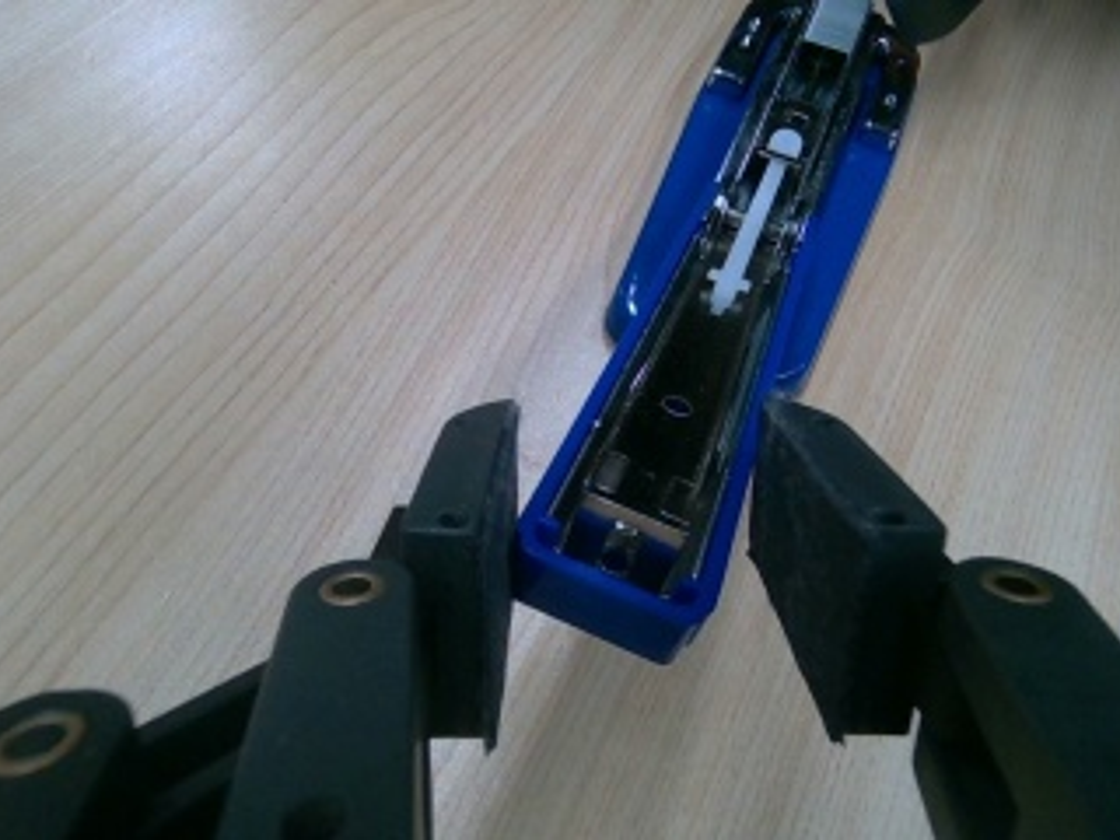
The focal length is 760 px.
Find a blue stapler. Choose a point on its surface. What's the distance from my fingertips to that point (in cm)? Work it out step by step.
Where the fingertips would meet: pixel (629, 463), depth ≈ 11.2 cm
Blue stapler: pixel (785, 155), depth ≈ 17.2 cm
Ahead = object depth - fingertip depth = 17.2 - 11.2 = 6.0 cm
Right of the fingertips ≈ 4.1 cm
Down from the fingertips ≈ -6.7 cm
Distance = √(ahead² + right² + down²) = √(6.0² + 4.1² + (-6.7)²) = 9.9 cm
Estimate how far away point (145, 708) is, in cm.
13.9
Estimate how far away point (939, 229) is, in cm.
20.6
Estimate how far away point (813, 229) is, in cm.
17.9
